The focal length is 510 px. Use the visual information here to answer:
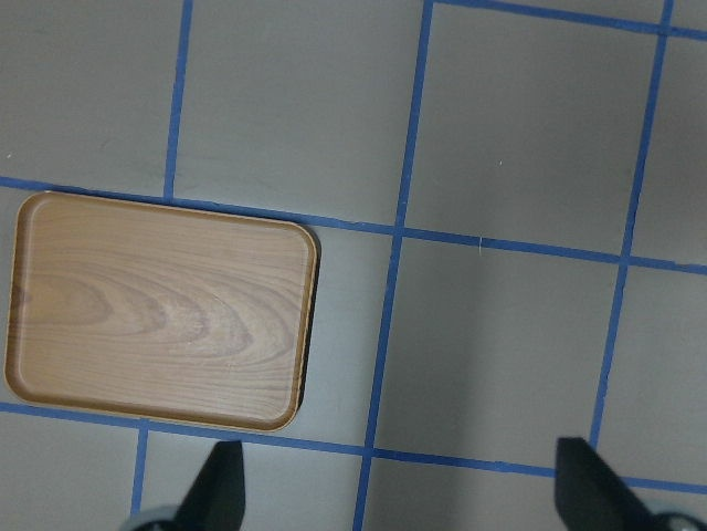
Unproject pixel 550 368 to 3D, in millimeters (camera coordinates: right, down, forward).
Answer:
(206, 112, 549)

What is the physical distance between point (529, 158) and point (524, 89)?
0.072 meters

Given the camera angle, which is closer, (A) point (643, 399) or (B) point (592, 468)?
(B) point (592, 468)

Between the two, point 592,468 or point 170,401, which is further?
point 170,401

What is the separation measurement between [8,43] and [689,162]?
2.351 feet

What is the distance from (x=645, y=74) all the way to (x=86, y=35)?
0.577 m

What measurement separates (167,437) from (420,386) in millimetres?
278

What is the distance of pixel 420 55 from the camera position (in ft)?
1.723

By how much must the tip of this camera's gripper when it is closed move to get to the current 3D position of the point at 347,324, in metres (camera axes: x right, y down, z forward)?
(-0.023, 0.005, 0.383)

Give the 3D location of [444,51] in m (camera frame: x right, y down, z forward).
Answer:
(0.089, -0.219, 0.525)

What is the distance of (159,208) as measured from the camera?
1.742 feet

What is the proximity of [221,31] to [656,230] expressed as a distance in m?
0.499

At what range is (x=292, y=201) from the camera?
0.534 meters

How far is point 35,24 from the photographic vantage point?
51.8 cm

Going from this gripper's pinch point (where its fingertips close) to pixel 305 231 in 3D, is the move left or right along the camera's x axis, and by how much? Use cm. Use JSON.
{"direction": "left", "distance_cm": 6.7}

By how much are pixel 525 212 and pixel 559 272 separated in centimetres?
7.3

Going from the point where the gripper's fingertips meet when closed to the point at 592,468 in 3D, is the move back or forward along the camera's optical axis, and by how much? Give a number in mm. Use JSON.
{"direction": "back", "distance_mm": 33}

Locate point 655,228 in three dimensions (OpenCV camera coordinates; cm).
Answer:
(31.4, -3.8, 54.0)

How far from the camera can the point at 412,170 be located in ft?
1.749

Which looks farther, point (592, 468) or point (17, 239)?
point (17, 239)

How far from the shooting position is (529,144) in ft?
1.746

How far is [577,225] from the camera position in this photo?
1.766 feet

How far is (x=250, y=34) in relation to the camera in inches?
20.54

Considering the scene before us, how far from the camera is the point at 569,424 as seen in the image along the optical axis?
553 millimetres

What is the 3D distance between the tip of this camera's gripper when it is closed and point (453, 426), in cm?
41.9
